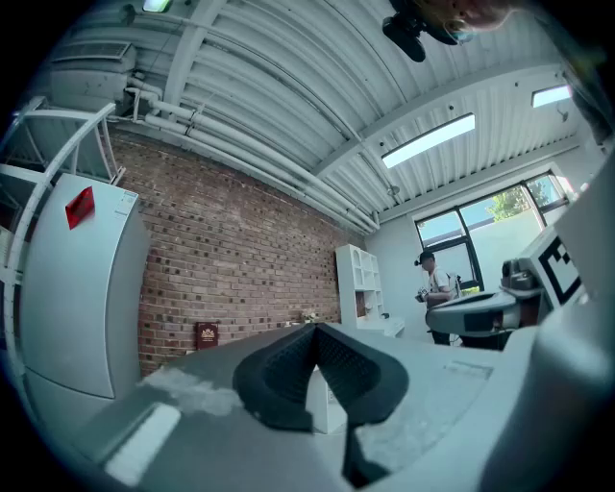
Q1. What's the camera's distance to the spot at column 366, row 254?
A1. ~2.30 m.

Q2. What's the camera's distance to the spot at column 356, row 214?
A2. ~2.45 m.

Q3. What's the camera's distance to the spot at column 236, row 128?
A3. ~1.24 m.

